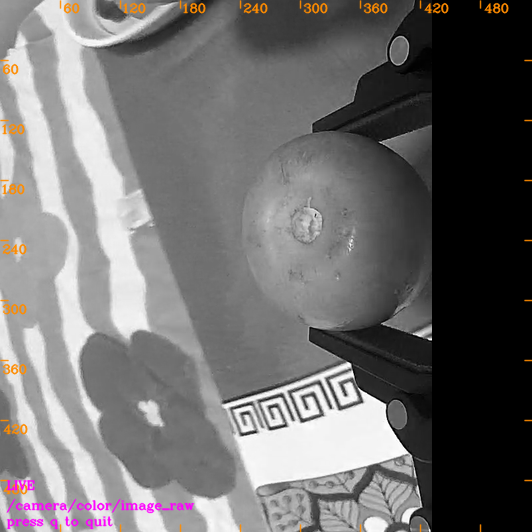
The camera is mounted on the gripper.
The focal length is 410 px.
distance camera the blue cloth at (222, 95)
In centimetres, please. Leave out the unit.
25.3
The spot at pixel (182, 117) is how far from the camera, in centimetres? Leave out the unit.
27.3
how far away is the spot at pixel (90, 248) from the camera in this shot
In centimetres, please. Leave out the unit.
61.7
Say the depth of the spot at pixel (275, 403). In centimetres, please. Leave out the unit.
23.6
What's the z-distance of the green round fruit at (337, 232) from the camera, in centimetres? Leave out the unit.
8.3
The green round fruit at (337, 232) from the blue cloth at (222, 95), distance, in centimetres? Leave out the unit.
20.1
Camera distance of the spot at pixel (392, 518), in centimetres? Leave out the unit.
18.9
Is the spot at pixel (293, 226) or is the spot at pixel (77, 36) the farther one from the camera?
spot at pixel (77, 36)
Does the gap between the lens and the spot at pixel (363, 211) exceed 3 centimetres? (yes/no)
yes
